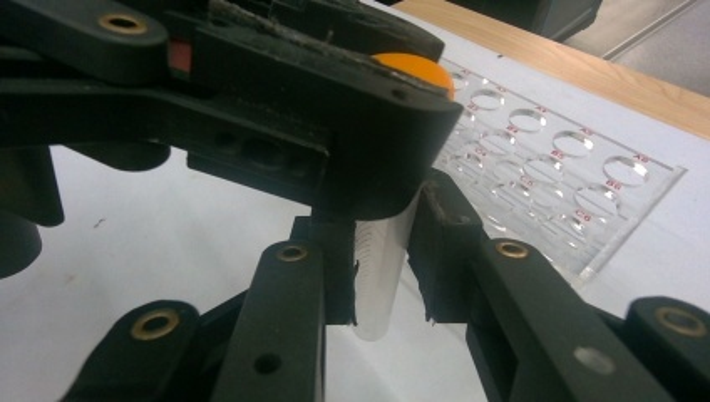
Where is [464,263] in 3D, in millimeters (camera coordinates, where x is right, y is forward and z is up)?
(24, 78, -14)

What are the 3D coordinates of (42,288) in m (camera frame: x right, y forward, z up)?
(-0.181, 0.209, -0.051)

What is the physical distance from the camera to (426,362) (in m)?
0.175

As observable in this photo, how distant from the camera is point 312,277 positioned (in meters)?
0.066

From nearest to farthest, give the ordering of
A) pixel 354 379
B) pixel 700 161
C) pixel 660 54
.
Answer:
pixel 354 379, pixel 700 161, pixel 660 54

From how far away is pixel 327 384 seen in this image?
0.559ft

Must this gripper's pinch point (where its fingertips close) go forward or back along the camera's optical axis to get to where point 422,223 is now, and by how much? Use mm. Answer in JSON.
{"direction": "back", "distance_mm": 26}

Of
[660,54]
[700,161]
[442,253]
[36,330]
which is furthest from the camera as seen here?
[660,54]

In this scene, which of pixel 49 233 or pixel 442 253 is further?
pixel 49 233

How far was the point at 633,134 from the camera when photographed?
27.1 cm

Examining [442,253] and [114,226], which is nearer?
[442,253]

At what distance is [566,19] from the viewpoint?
149.0 centimetres

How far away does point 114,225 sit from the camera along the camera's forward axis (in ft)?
0.778

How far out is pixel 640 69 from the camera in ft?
5.170

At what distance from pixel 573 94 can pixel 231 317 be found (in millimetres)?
336

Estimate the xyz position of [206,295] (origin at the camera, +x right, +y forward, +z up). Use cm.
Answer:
(-8.2, 20.3, -5.3)

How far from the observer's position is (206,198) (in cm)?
24.9

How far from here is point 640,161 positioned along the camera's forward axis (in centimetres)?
15.6

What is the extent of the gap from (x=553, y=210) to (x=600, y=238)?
0.062 feet

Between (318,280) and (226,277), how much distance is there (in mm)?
162

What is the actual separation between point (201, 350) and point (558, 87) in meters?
0.348

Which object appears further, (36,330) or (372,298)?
(36,330)

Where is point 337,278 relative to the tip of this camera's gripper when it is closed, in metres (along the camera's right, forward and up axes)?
(-0.013, -0.033, -0.010)

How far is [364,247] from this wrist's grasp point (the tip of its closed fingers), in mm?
21

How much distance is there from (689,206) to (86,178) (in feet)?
1.345

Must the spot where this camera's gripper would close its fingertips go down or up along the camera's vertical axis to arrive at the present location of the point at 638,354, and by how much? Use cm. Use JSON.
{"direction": "down", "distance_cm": 1.8}

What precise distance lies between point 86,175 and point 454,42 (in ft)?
1.148
